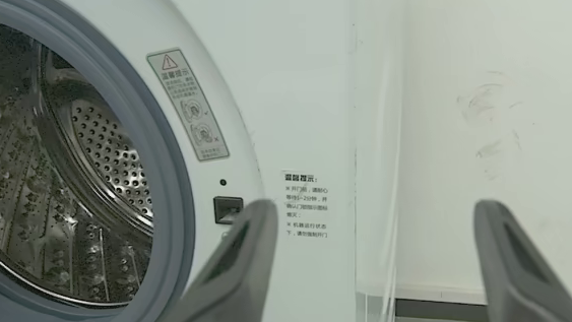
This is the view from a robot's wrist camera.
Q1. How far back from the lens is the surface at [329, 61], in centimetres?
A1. 32.0 centimetres

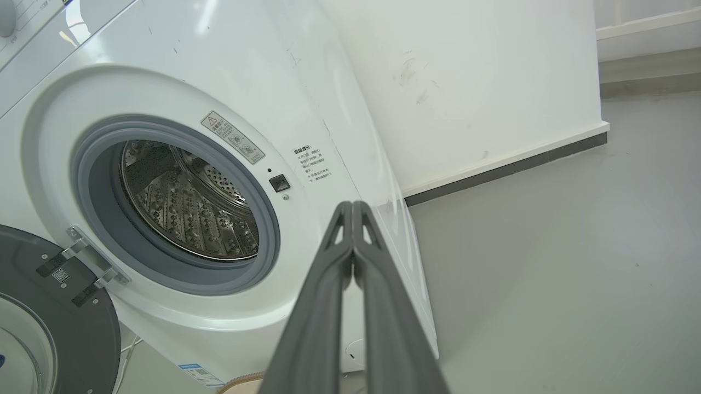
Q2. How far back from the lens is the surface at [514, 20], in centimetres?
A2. 73.9 centimetres

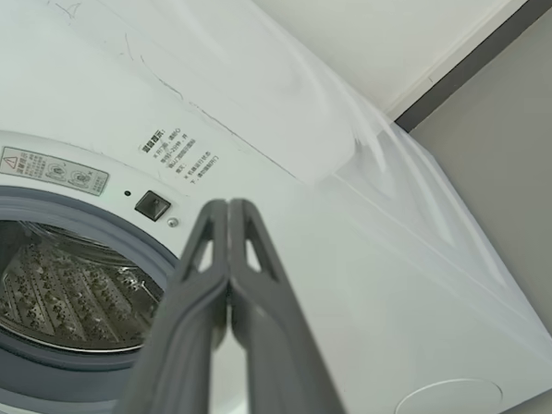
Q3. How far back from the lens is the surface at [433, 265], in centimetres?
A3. 43.4 centimetres

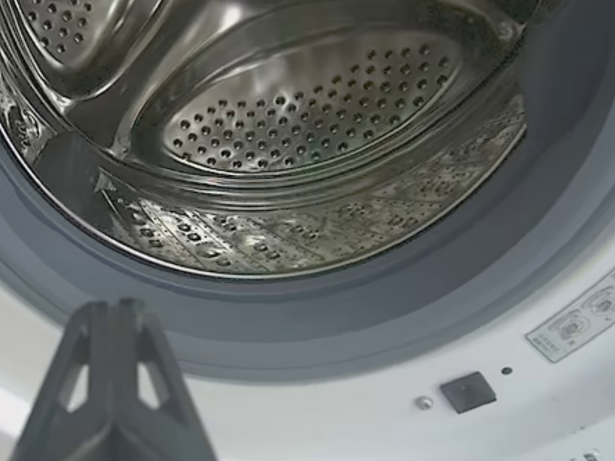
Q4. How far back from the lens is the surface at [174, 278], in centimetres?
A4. 43.7 centimetres

